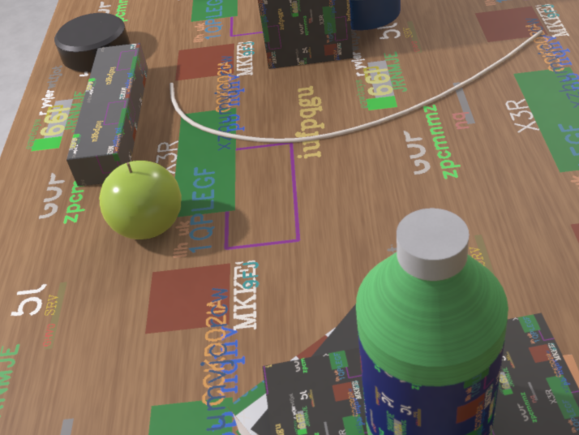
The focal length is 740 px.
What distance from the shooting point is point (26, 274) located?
0.658 m

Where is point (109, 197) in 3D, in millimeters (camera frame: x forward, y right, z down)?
(633, -153, -17)

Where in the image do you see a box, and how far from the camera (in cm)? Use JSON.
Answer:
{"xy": [109, 114], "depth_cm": 75.6}

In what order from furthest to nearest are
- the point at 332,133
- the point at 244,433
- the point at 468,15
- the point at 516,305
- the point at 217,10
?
the point at 217,10 > the point at 468,15 > the point at 332,133 > the point at 516,305 > the point at 244,433

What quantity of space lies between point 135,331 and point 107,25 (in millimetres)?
445

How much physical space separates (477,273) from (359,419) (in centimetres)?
14.0

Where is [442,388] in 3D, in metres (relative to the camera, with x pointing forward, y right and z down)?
(0.330, 0.068, 0.076)

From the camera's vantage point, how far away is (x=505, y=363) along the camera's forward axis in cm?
43.8

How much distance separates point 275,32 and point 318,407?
0.494 meters

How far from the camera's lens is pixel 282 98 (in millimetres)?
802

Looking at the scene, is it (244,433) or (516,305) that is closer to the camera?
(244,433)

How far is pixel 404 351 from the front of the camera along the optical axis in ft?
1.056

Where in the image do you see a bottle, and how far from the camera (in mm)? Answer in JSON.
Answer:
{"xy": [431, 340], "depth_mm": 317}

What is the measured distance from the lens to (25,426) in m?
0.547

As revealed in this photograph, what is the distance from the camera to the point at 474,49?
82.5 centimetres

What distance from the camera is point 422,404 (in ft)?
1.120

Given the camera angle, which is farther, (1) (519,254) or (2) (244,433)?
(1) (519,254)

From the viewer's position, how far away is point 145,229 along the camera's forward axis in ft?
2.093

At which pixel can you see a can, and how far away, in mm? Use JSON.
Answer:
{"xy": [88, 39], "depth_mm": 872}

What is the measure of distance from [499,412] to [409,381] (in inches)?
4.44
